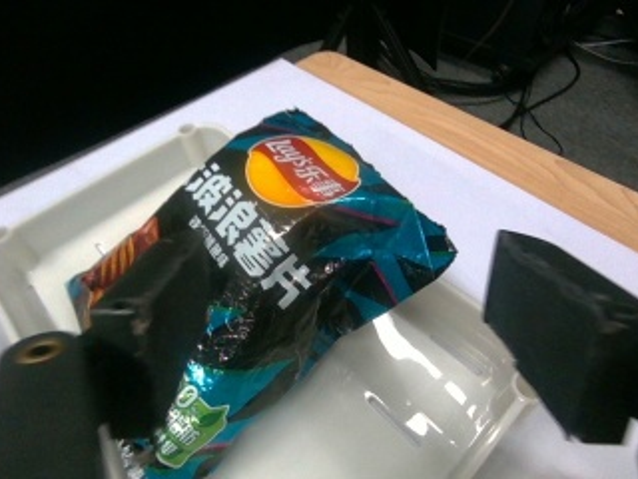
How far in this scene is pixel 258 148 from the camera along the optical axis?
228 mm

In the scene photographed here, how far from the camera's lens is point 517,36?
4.329 feet

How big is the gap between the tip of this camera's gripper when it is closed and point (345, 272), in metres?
0.094

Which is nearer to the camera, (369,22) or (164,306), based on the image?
(164,306)

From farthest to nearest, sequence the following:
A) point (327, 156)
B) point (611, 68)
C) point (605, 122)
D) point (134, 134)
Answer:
point (611, 68) > point (605, 122) > point (134, 134) > point (327, 156)

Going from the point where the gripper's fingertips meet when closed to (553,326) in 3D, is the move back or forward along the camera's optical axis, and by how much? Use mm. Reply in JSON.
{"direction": "back", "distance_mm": 34}

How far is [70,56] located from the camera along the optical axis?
1010mm

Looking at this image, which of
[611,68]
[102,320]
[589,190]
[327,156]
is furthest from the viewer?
[611,68]

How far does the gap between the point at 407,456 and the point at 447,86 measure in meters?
1.410

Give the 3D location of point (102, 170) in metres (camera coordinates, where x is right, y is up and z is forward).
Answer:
(-0.201, 0.064, 0.394)

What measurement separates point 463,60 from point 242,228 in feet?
4.902

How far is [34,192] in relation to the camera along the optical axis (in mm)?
380

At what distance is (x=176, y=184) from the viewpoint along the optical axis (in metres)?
0.374

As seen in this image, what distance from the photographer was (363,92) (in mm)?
481

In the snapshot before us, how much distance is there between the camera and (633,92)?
141.1 centimetres

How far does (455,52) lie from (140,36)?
95.5 cm

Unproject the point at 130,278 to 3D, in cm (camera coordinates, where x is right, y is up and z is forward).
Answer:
(-3.4, -0.7, 7.8)

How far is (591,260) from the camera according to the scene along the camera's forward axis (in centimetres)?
29.9

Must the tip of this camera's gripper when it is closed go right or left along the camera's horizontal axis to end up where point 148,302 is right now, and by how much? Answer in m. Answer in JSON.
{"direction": "left", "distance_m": 0.033}

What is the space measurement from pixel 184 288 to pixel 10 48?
45.32 inches

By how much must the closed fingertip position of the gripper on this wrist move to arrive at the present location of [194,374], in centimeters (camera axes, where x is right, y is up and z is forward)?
(-6.3, -5.4, 8.6)

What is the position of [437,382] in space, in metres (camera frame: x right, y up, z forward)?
(0.068, -0.081, 0.249)

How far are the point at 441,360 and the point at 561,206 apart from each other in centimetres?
18.8

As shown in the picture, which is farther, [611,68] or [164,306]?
[611,68]

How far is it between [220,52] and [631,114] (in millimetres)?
1252

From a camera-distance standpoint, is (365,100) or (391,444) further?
(365,100)

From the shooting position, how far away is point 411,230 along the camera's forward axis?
205 mm
